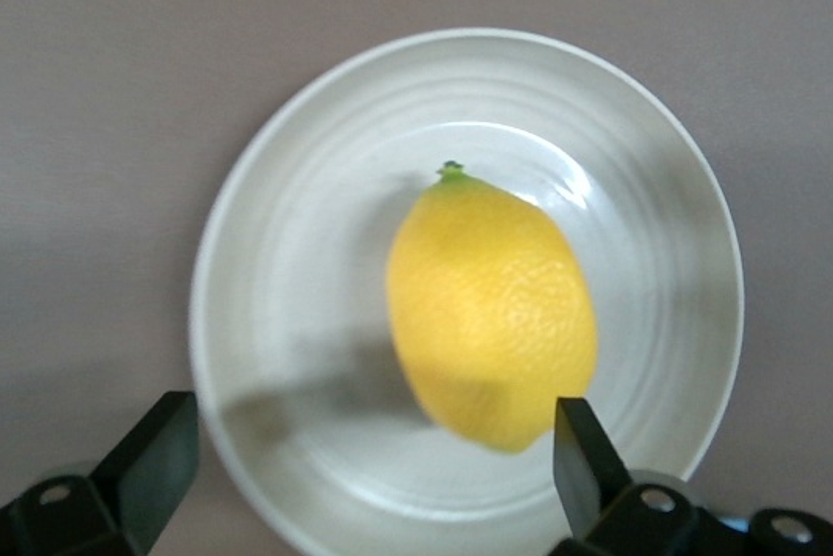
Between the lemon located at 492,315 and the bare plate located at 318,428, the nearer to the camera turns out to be the lemon.
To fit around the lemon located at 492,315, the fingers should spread seven centimetres.
